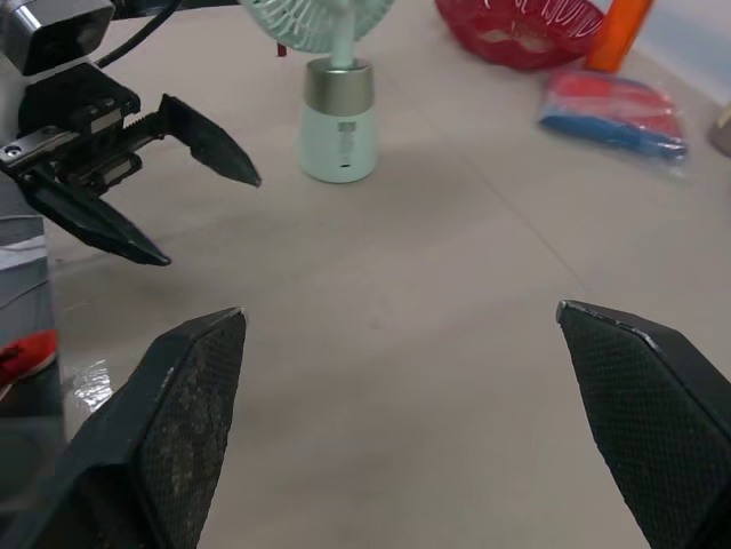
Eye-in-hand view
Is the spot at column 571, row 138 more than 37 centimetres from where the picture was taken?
yes
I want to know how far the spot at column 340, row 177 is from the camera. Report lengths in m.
Roughly 0.414 metres.
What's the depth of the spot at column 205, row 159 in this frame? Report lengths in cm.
It's roughly 27.6 centimetres from the lens.
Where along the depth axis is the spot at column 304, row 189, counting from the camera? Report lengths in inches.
Its depth is about 16.2 inches.
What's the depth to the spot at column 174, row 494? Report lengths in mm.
The camera is 63 millimetres from the spot at column 174, row 494.
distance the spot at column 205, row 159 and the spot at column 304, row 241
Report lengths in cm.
11.6 centimetres or so.
